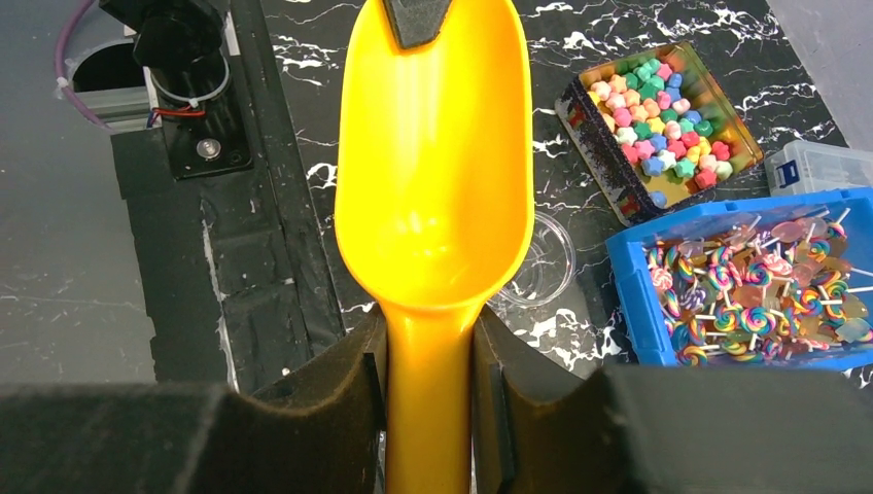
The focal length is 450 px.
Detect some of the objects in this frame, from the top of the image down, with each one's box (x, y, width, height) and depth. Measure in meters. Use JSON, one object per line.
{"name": "clear plastic box", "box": [764, 140, 109, 57], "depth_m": 0.504}
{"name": "blue plastic bin", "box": [606, 188, 267, 182], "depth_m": 0.396}
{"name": "clear round container", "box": [495, 212, 82, 96], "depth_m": 0.447}
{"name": "rainbow lollipop", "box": [808, 238, 22, 24], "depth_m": 0.438}
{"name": "rainbow lollipop", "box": [709, 245, 23, 21], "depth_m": 0.434}
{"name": "rainbow lollipop", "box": [677, 257, 19, 27], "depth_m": 0.422}
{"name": "rainbow lollipop", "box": [745, 262, 26, 24], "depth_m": 0.426}
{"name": "rainbow lollipop", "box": [824, 280, 24, 18], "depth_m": 0.428}
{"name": "rainbow lollipop", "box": [792, 287, 32, 30], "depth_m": 0.418}
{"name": "rainbow lollipop", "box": [664, 288, 18, 29], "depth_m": 0.414}
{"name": "rainbow lollipop", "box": [713, 305, 27, 27], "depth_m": 0.413}
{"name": "rainbow lollipop", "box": [739, 307, 38, 30], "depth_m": 0.407}
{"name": "rainbow lollipop", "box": [688, 319, 17, 27], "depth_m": 0.411}
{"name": "rainbow lollipop", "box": [671, 322, 19, 30], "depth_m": 0.407}
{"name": "rainbow lollipop", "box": [762, 339, 20, 21], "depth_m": 0.412}
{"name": "rainbow lollipop", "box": [722, 340, 25, 16], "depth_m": 0.408}
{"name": "rainbow lollipop", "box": [677, 345, 31, 21], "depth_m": 0.407}
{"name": "rainbow lollipop", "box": [731, 352, 33, 11], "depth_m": 0.400}

